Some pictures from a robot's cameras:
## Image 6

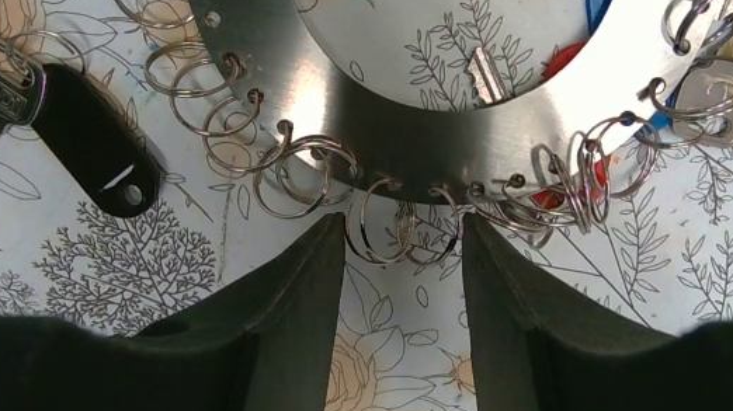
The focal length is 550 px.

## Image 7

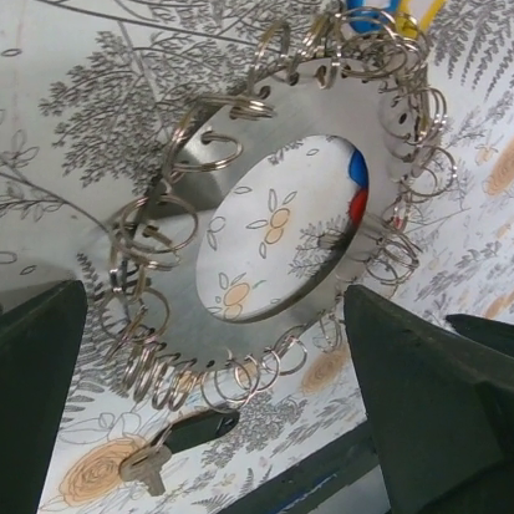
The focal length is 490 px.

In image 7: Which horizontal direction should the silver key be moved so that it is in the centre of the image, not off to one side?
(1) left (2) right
2
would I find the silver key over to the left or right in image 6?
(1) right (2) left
1
